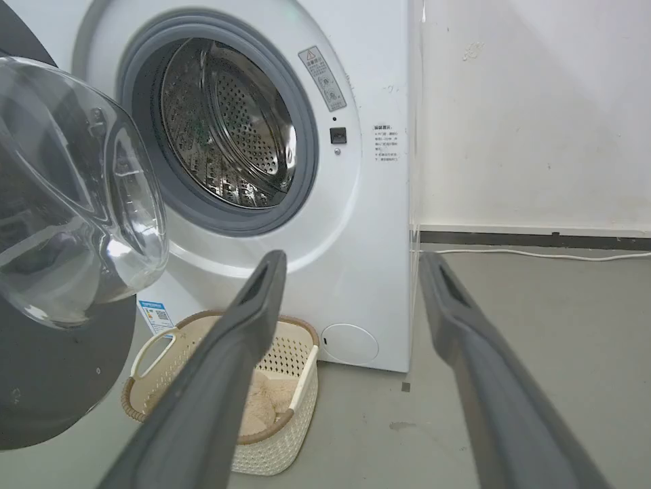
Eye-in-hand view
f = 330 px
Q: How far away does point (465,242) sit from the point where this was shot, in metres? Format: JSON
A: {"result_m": 1.038}
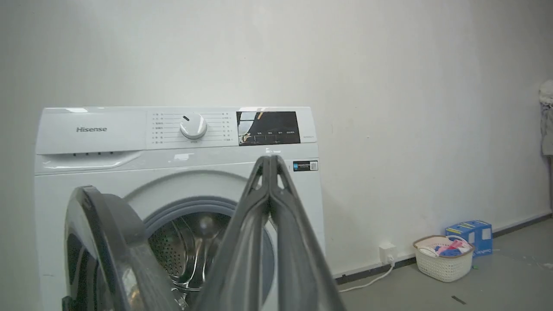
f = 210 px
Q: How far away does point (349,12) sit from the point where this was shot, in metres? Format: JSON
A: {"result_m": 1.189}
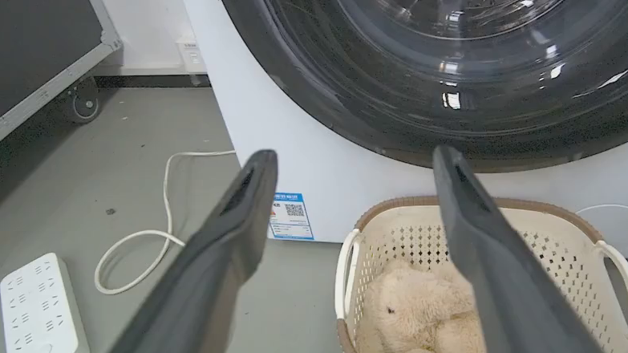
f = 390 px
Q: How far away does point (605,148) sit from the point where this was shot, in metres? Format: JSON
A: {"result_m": 0.356}
